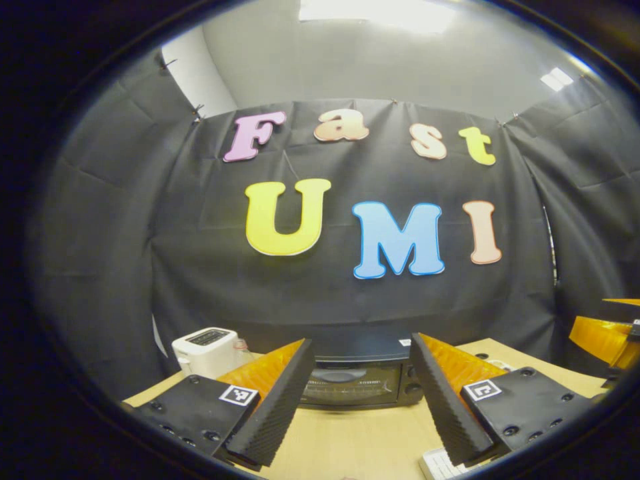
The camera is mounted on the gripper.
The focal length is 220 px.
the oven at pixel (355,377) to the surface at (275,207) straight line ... 0.698 m
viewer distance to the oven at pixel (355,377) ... 0.334 m
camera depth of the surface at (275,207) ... 0.816 m
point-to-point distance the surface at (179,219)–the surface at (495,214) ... 1.449 m
